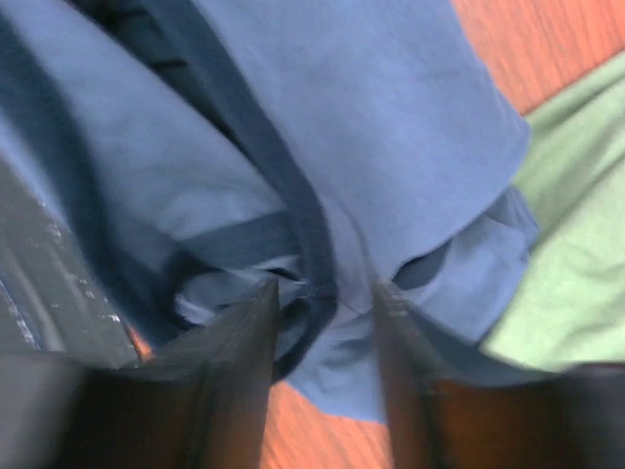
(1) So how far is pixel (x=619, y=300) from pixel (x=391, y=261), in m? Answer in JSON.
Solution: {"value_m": 0.119}
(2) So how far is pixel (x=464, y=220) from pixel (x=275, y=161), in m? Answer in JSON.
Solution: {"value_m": 0.076}
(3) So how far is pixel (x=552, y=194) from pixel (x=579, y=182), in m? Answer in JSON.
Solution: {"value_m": 0.012}
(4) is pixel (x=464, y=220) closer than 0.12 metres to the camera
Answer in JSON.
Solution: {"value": false}
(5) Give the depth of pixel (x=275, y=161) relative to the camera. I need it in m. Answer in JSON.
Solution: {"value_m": 0.150}
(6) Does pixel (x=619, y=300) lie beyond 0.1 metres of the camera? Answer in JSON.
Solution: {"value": true}
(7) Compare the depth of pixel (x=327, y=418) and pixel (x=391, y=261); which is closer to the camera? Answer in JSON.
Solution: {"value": "pixel (x=391, y=261)"}
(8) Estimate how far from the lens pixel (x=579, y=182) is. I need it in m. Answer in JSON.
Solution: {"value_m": 0.192}
